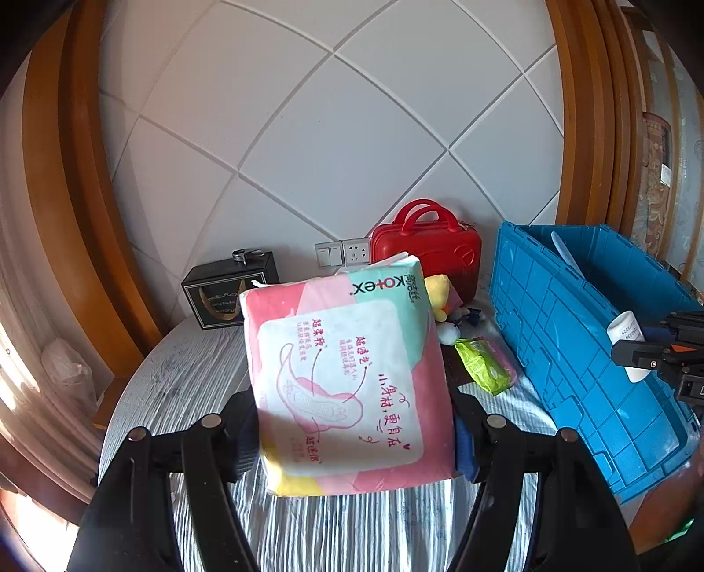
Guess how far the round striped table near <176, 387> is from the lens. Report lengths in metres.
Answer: ~0.586 m
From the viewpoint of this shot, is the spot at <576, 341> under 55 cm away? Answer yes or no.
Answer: yes
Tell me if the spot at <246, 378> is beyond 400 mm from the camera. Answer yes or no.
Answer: yes
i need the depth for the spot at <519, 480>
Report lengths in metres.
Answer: ~0.046 m
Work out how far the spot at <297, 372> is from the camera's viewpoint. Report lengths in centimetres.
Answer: ~8.6 cm
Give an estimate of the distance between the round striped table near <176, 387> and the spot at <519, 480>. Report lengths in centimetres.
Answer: ~76.7 cm
